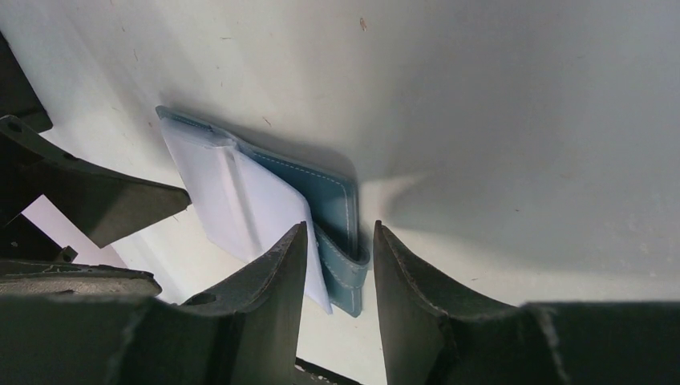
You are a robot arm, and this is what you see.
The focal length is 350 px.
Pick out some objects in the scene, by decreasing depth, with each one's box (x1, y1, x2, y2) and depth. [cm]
- white paper: [161, 119, 332, 314], 20.5 cm
- blue wallet: [156, 106, 370, 317], 16.0 cm

